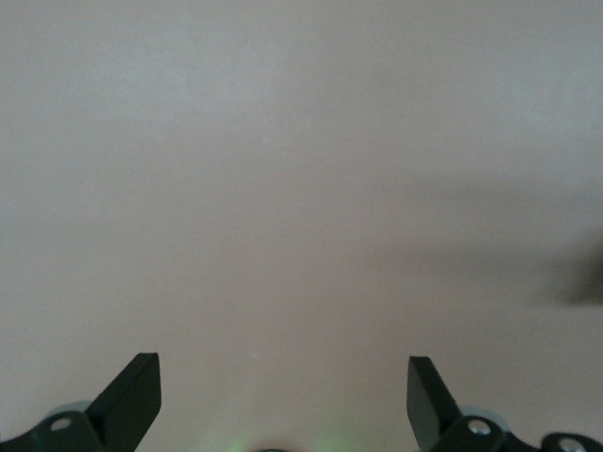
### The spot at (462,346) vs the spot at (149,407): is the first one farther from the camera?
yes

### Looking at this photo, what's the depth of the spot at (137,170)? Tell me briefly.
The range from the camera to the spot at (137,170) is 24.1 inches.

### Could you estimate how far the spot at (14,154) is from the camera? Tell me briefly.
Relative to the camera, the spot at (14,154) sits at a depth of 24.6 inches.

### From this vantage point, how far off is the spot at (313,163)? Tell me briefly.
Along the camera's viewing axis, the spot at (313,163) is 23.0 inches out.

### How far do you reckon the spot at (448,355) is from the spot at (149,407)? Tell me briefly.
The distance from the spot at (448,355) to the spot at (149,407) is 22.4 inches.

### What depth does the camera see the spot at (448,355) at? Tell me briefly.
The distance between the lens and the spot at (448,355) is 24.6 inches.

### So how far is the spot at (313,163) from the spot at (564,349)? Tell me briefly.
A string stretched from the spot at (313,163) to the spot at (564,349) would measure 17.9 inches.

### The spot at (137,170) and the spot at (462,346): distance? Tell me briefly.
Straight-line distance, the spot at (137,170) to the spot at (462,346): 21.4 inches.

